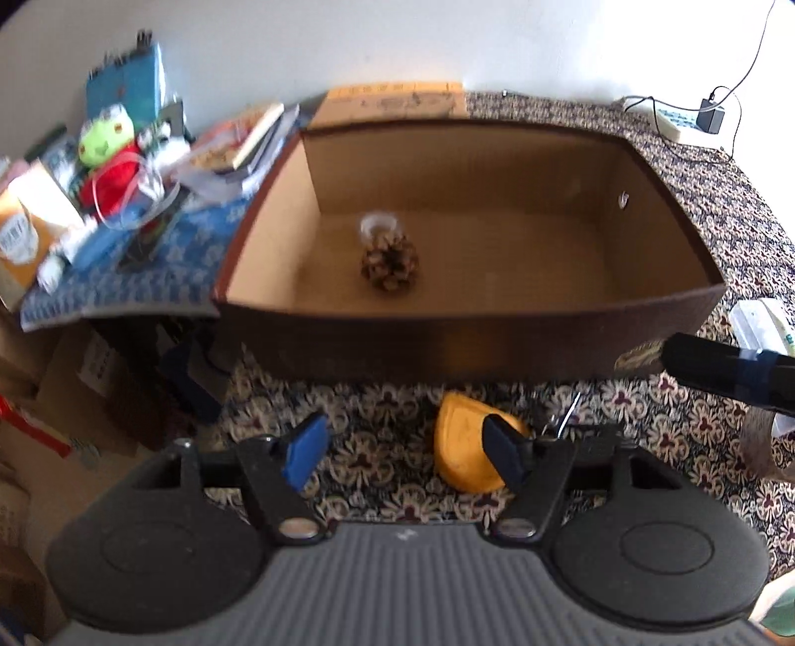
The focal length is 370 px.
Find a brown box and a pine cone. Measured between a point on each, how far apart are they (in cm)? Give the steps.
Brown box: at (559, 254), depth: about 32.7 cm
Pine cone: at (390, 261), depth: about 29.5 cm
Difference across the image: about 15.8 cm
Depth difference = 32.7 - 29.5 = 3.2 cm
Total distance = sqrt(difference across the image^2 + depth difference^2) = sqrt(15.8^2 + 3.2^2) = 16.1 cm
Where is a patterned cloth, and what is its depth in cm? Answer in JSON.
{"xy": [376, 472], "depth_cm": 23.3}
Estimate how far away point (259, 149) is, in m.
0.497
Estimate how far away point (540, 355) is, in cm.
20.7
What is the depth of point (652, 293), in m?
0.254
